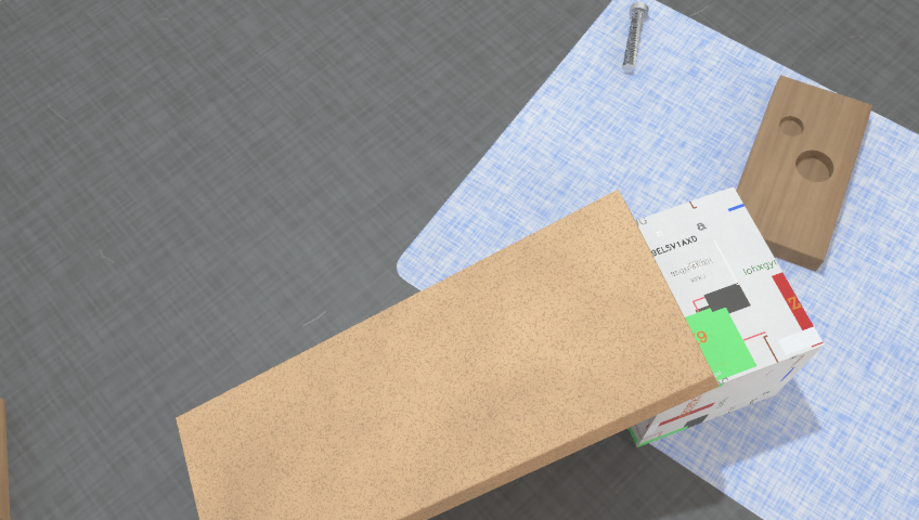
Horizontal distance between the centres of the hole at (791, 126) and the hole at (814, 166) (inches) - 1.2in
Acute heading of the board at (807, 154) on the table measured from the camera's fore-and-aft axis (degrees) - 28 deg
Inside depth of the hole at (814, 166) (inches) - 0.3in
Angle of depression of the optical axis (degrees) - 65 deg
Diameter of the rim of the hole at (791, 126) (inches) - 0.6in
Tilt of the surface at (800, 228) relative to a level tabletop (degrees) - 0 deg
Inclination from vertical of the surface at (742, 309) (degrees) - 90 deg
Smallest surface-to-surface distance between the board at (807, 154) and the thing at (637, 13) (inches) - 3.3in
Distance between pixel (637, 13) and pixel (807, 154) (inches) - 5.6in
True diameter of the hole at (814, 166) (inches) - 0.9in
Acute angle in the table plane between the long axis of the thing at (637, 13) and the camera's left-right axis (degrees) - 77 deg
